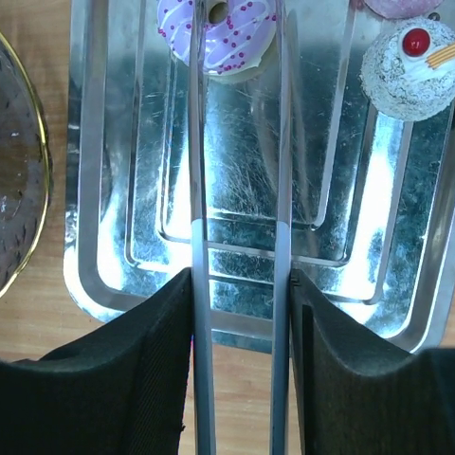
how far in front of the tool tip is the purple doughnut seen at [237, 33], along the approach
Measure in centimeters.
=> Approx. 15 centimeters.
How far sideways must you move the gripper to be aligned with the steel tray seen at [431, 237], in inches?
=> Should be 4 inches to the right.
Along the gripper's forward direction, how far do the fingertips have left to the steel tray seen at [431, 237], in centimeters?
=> Looks like 8 centimeters.
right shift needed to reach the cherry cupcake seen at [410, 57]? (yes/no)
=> yes
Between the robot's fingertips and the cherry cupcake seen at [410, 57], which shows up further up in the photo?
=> In the photo, the cherry cupcake seen at [410, 57] appears further up.
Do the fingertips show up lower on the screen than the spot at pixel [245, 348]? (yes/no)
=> No.
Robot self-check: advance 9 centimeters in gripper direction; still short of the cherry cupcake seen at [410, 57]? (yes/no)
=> yes
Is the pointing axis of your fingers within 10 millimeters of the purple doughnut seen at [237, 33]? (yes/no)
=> no
